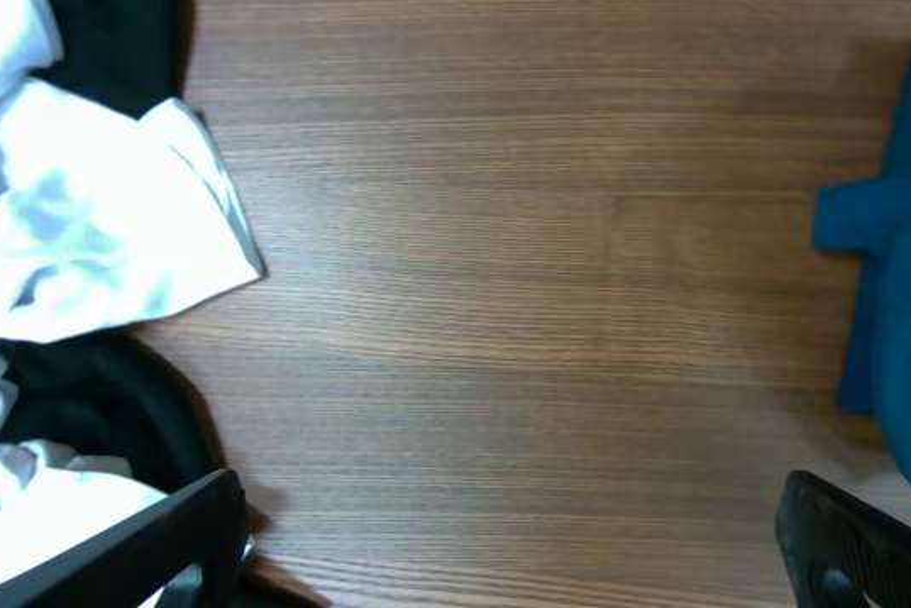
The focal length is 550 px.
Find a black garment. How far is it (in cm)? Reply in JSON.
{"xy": [107, 402], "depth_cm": 30.0}
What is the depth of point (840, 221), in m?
0.300
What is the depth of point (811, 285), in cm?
30.6
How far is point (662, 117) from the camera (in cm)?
30.7
